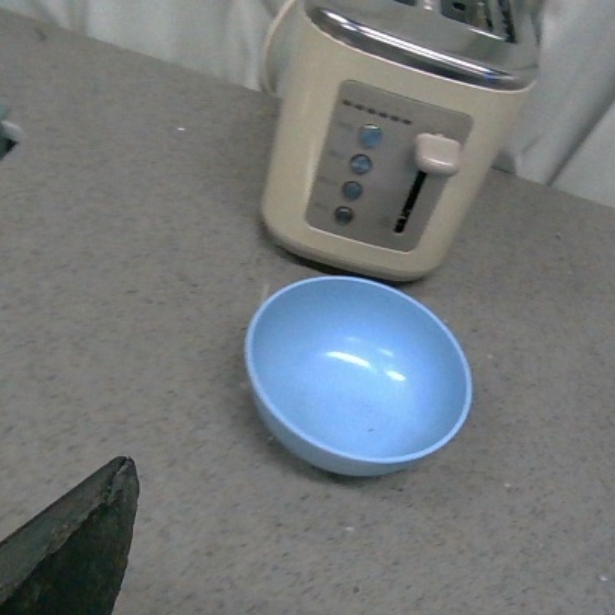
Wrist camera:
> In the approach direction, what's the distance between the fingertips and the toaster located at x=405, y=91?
about 305 millimetres
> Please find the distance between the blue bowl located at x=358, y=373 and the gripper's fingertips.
about 309 millimetres
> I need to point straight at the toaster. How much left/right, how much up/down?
37 millimetres right and 33 millimetres up
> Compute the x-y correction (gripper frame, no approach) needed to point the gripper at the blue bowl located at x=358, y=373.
13 millimetres right and 140 millimetres down
